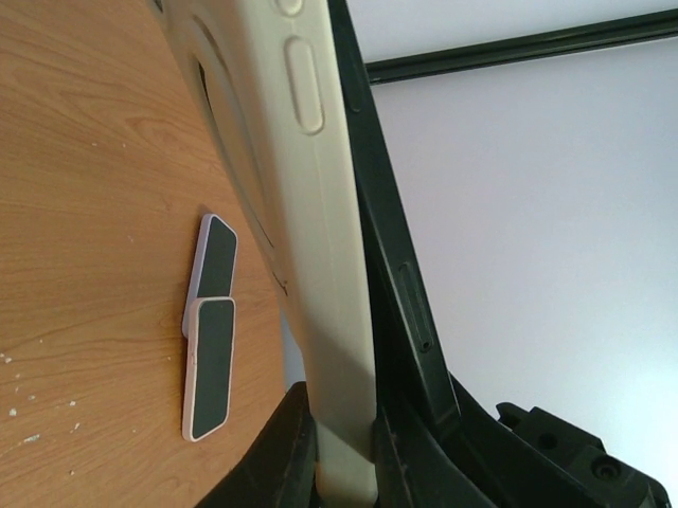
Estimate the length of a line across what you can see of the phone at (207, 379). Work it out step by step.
Real span ≈ 15.0 cm
Edge pixels: (204, 436), (213, 298)
Span in pixels = √((213 − 204)² + (436 − 298)²) = 138 px
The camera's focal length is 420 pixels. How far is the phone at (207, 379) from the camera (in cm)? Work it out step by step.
Depth = focal length × real span ÷ span in pixels = 420 × 15.0 ÷ 138 = 45.7 cm
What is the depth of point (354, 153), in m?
0.069
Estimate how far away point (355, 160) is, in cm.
6.9
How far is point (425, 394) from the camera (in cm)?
8.7
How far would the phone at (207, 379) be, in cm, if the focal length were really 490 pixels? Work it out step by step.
Depth = focal length × real span ÷ span in pixels = 490 × 15.0 ÷ 138 = 53.3 cm
